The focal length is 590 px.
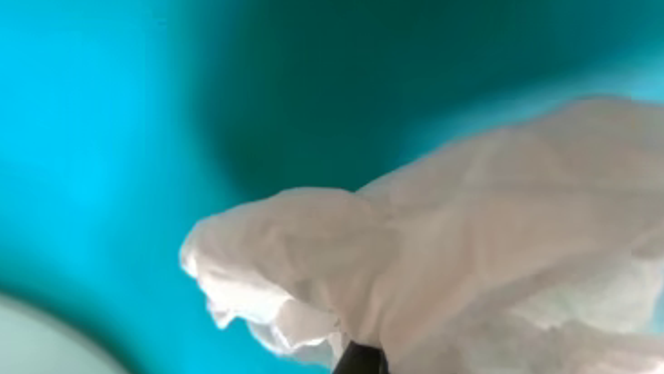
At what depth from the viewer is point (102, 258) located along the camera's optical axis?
14.6 centimetres

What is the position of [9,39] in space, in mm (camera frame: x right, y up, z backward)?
(-60, 28, -115)

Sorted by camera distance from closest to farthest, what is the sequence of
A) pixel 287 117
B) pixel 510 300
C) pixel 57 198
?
pixel 510 300 < pixel 287 117 < pixel 57 198

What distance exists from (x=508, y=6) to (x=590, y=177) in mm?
31

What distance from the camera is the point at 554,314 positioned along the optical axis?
93 mm

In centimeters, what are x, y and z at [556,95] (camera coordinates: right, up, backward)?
(3.9, 1.6, -9.7)

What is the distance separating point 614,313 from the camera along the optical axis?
9.6cm

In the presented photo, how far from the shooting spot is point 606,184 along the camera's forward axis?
0.302 feet

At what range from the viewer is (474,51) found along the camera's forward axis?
96 millimetres

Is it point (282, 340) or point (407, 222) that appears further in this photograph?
point (282, 340)

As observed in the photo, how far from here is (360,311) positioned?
0.095 metres

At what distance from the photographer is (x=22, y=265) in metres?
0.153

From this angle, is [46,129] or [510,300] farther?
[46,129]

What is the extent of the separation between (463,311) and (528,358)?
0.016m

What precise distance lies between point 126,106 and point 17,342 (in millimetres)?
69

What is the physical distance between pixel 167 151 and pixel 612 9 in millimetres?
87

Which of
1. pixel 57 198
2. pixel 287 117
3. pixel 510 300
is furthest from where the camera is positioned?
pixel 57 198

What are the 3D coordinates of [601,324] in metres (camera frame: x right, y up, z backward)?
(0.045, -0.023, -0.096)

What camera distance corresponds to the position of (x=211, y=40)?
10.6cm

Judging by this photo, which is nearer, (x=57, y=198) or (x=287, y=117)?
(x=287, y=117)

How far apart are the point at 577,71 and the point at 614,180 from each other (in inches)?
0.75

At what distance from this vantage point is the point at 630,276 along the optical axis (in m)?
0.093

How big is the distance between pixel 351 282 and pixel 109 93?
6.0 centimetres
